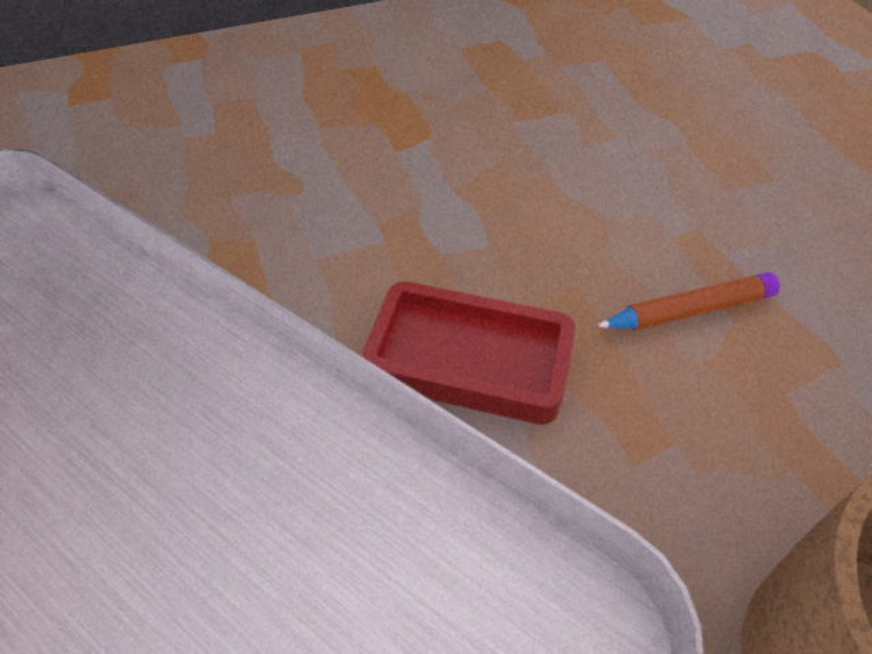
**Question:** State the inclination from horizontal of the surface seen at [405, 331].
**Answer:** 0 degrees

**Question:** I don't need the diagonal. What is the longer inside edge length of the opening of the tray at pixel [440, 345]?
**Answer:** 7 centimeters

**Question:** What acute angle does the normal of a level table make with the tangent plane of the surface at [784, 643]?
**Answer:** 3 degrees

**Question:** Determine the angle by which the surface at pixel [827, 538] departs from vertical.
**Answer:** 1 degree

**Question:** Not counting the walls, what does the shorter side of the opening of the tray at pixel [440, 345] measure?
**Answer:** 4 centimeters

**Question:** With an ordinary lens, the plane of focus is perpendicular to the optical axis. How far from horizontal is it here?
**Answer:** 38 degrees

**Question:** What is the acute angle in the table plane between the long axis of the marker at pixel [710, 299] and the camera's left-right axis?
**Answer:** 16 degrees

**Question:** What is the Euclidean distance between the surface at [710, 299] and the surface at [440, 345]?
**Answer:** 12 centimeters

